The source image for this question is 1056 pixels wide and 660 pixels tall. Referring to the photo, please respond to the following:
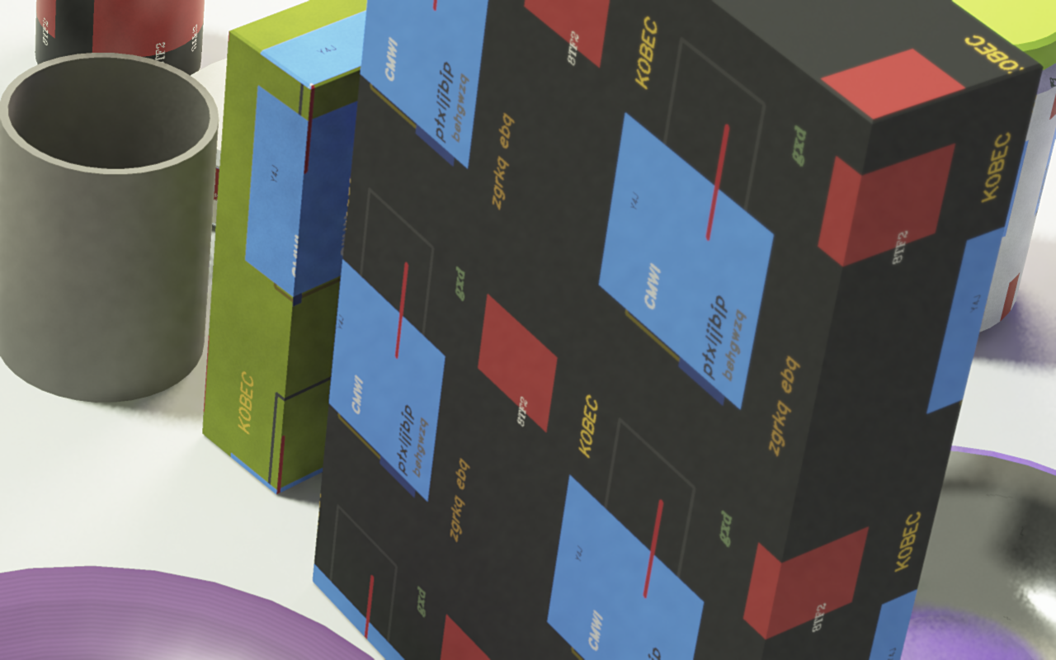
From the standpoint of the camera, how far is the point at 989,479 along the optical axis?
1130 millimetres

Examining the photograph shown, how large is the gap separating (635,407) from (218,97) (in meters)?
0.395

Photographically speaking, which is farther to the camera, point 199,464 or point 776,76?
point 199,464

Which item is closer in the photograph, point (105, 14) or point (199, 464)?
point (199, 464)

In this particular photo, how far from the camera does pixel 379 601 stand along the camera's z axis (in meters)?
1.065

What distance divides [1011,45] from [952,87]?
0.028 metres

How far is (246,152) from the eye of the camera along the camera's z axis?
107.3cm

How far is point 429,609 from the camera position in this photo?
3.411ft

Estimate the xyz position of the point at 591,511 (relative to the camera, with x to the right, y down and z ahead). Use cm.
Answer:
(1.8, 5.2, 94.5)

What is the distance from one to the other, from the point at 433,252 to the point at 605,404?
84 millimetres

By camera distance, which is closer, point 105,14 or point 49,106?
point 49,106

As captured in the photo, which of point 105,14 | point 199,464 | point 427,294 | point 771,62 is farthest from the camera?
point 105,14

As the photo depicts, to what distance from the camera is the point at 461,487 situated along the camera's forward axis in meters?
1.001

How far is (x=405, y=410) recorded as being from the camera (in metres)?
1.016

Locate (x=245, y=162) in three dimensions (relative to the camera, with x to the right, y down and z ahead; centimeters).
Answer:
(-9.2, -5.4, 107.5)

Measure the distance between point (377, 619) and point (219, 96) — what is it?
274mm

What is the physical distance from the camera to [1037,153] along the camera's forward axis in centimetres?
120.3

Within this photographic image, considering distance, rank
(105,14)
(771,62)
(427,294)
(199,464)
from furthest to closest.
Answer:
(105,14)
(199,464)
(427,294)
(771,62)

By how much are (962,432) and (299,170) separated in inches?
11.36

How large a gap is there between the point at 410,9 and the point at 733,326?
151mm

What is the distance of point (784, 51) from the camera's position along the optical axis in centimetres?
81.3

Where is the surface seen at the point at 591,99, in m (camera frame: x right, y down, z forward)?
(0.017, -0.062, 0.886)

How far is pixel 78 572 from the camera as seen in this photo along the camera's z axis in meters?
1.062
